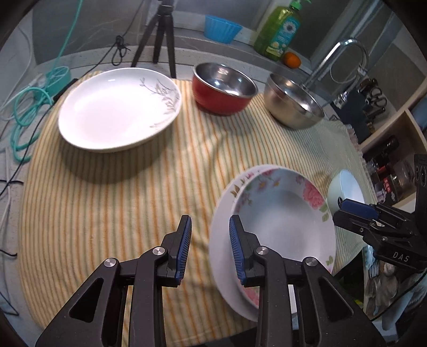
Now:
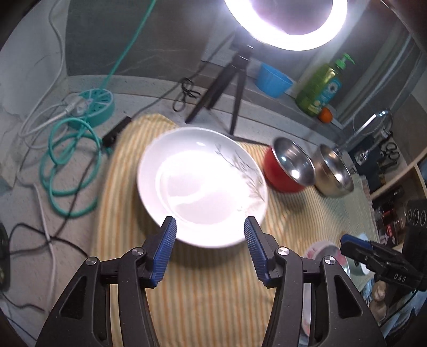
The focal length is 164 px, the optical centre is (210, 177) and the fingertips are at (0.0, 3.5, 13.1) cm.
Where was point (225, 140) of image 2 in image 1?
[148, 73]
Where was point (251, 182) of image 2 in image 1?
[170, 102]
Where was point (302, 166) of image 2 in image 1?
[238, 83]
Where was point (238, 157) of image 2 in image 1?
[160, 84]
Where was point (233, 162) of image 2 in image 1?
[156, 89]
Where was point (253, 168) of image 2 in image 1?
[173, 88]
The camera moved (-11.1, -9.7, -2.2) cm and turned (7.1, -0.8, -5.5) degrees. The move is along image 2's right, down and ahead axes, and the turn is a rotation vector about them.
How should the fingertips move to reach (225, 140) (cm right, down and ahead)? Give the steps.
Same point in image 1: (148, 73)
Lens distortion: too large to triangulate
Depth ≈ 26.7 cm
Right of the camera = (x − centre x) × depth ÷ focal length = (225 − 210) × 26.7 ÷ 164 = 2.4 cm
Down from the camera = (y − centre y) × depth ÷ focal length = (140 − 177) × 26.7 ÷ 164 = -6.0 cm
From the fingertips = (right, down, depth) − fingertips = (2.4, -6.0, 26.7) − (0.0, 3.5, 13.1) = (2.4, -9.5, 13.6) cm
If I closed now, would that point be between the fingertips? no
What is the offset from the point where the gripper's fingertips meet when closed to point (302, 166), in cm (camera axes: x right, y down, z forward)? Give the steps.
Same point in image 1: (238, 83)
Lens distortion: too large to triangulate
Depth ≈ 29.9 cm
Right of the camera ≈ 18.9 cm
Down from the camera ≈ -2.3 cm
From the fingertips = (right, down, depth) − fingertips = (18.9, -2.3, 29.9) − (0.0, 3.5, 13.1) = (18.9, -5.8, 16.8) cm
If I closed now, would that point be between the fingertips? no
